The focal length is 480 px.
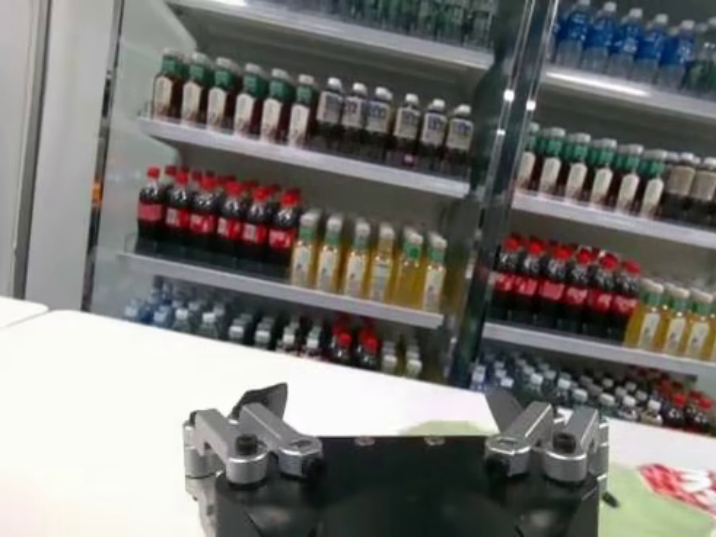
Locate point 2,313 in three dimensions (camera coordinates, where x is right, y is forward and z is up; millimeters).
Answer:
(-397, 533, -50)

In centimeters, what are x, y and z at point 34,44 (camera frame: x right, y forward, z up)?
(-117.9, 175.4, 81.3)

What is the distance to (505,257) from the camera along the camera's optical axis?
1310 mm

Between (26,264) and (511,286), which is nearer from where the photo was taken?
(511,286)

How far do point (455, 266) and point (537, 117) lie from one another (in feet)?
1.921

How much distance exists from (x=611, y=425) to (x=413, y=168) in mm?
878

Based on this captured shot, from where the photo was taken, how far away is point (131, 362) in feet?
1.587

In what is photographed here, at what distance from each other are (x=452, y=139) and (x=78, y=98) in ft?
4.676

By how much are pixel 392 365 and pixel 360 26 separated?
89.6 centimetres

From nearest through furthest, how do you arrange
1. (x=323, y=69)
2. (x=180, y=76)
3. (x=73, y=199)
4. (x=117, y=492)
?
(x=117, y=492) → (x=180, y=76) → (x=323, y=69) → (x=73, y=199)

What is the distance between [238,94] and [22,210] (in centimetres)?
114.0

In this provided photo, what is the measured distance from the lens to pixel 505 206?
3.897 ft

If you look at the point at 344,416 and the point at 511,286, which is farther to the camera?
the point at 511,286

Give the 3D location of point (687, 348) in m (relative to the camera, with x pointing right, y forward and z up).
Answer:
(0.925, 1.331, -0.223)

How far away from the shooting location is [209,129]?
1.279 meters

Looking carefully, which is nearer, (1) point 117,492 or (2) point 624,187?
(1) point 117,492

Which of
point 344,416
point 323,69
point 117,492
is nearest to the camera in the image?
point 117,492

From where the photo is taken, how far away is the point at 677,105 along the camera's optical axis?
4.263 ft

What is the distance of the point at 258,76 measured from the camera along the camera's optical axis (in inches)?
49.97

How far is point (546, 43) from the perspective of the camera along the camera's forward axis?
1.145m

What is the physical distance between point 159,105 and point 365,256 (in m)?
0.670

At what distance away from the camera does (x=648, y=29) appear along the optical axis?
128.7cm

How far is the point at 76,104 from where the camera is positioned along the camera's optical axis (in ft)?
5.910
